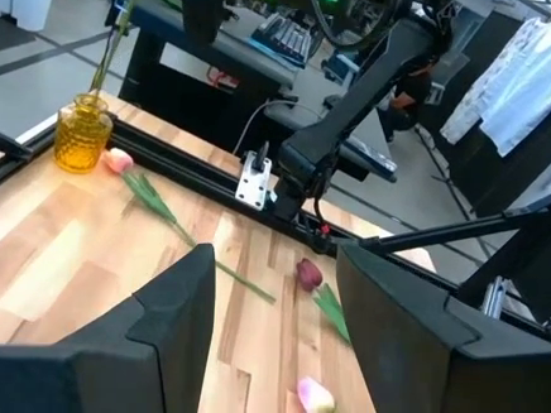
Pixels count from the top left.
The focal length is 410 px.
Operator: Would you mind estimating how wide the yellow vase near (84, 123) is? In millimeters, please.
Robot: About 69 millimeters
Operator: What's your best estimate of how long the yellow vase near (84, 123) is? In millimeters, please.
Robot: About 109 millimeters
